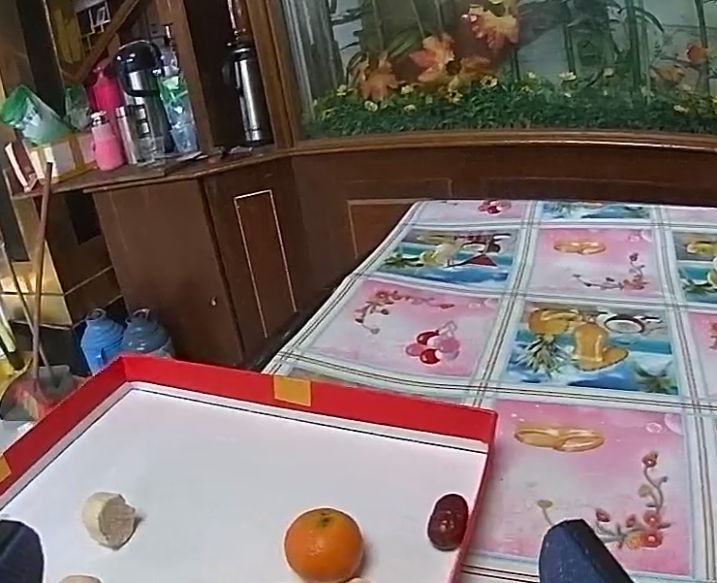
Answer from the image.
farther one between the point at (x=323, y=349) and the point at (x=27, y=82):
the point at (x=27, y=82)
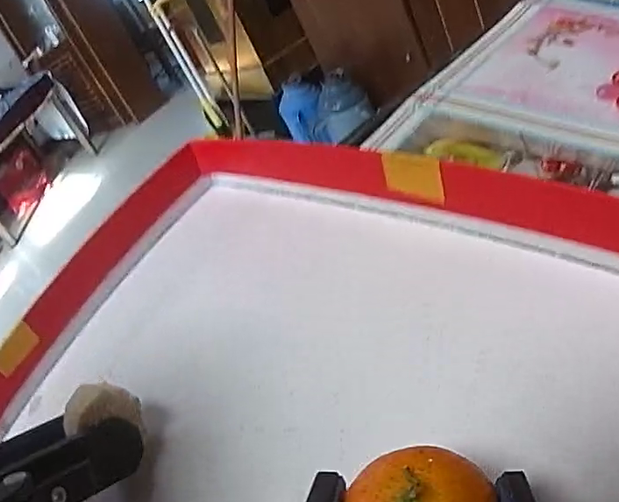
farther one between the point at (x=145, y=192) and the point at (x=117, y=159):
the point at (x=117, y=159)
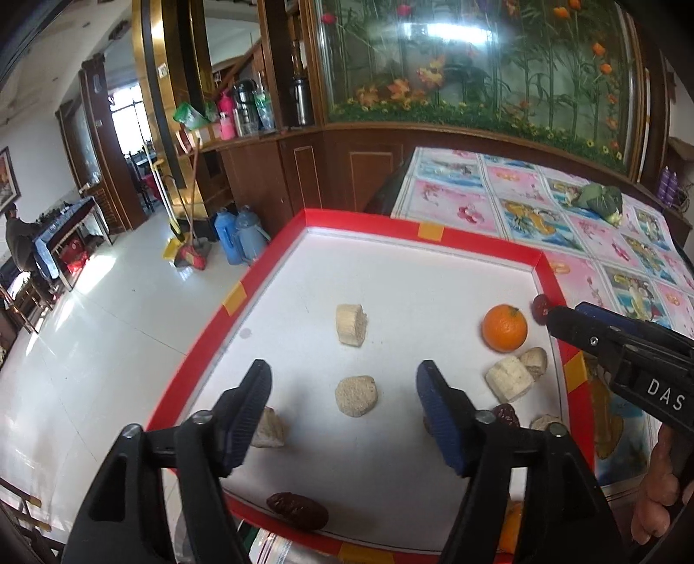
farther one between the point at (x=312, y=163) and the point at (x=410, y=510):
the point at (x=312, y=163)
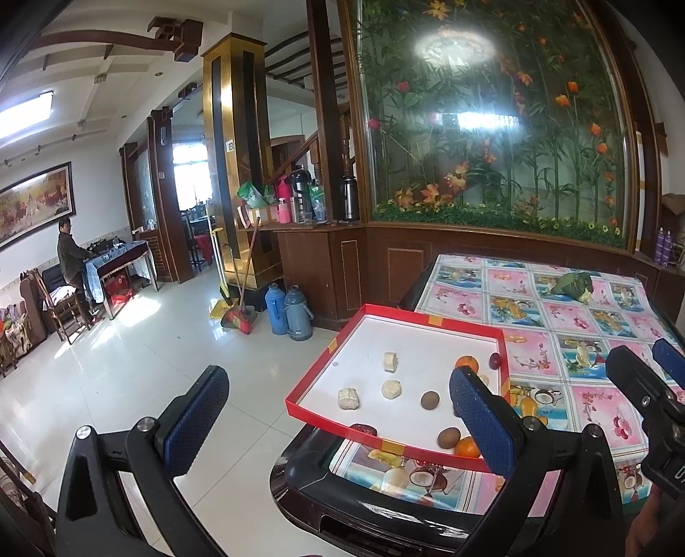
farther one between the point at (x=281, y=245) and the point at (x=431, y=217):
the point at (x=281, y=245)
